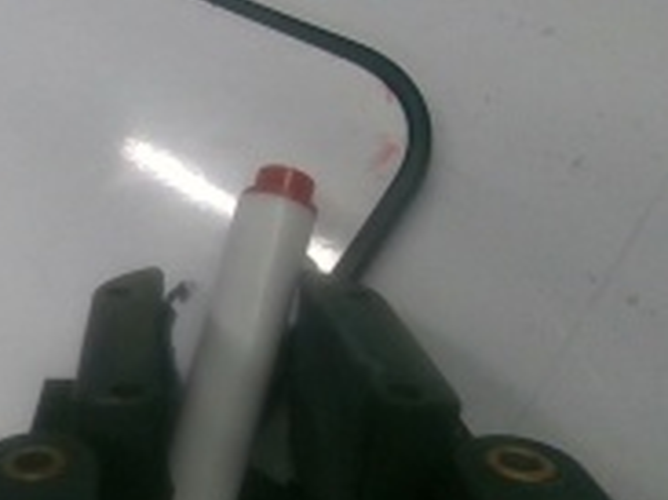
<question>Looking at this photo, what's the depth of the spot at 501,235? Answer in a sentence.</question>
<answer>The spot at 501,235 sits 0.125 meters from the camera.</answer>
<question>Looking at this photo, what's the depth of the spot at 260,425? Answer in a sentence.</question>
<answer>The spot at 260,425 sits 0.093 meters from the camera.</answer>
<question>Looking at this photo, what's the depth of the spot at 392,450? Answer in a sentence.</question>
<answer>The spot at 392,450 sits 0.073 meters from the camera.</answer>
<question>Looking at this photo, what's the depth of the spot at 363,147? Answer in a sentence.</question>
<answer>The spot at 363,147 sits 0.128 meters from the camera.</answer>
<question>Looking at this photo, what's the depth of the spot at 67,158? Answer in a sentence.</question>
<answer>The spot at 67,158 sits 0.128 meters from the camera.</answer>
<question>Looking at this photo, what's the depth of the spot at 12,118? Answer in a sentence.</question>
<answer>The spot at 12,118 sits 0.132 meters from the camera.</answer>
